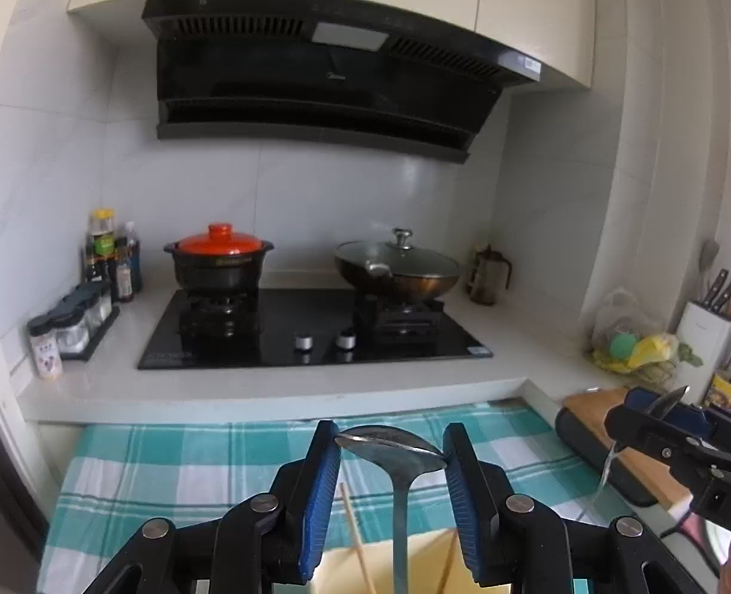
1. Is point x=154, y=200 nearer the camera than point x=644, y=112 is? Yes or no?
No
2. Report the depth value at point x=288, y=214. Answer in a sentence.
Looking through the camera, point x=288, y=214 is about 41.7 inches away.
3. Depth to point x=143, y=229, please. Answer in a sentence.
The range from the camera to point x=143, y=229 is 36.8 inches.
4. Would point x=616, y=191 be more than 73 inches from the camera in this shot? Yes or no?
No
